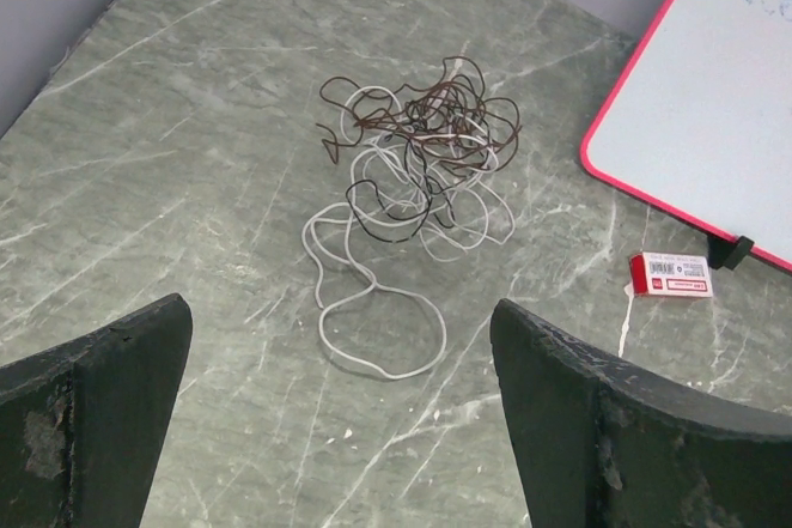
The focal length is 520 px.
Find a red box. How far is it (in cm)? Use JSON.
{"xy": [671, 275], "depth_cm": 44.8}
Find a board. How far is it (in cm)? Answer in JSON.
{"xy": [763, 98], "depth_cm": 42.9}
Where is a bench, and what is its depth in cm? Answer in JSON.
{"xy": [154, 193], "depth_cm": 37.7}
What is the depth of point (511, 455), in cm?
38.0
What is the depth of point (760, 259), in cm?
50.0
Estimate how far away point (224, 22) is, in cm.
43.7
